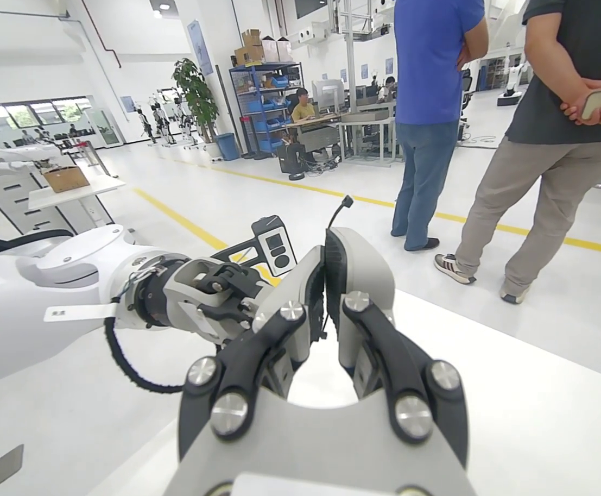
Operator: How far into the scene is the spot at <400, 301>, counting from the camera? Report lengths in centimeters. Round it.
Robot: The spot at <400, 301> sits about 52 centimeters away.
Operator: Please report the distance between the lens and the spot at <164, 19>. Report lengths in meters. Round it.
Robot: The camera is 5.64 meters from the spot at <164, 19>.
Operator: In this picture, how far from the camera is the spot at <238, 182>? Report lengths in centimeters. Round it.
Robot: I'd estimate 399 centimeters.
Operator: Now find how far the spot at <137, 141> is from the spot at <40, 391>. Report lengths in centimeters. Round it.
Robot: About 674 centimeters.
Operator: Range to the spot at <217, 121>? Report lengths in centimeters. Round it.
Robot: 528 centimeters.
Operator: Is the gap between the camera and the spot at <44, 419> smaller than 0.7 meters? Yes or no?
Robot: No
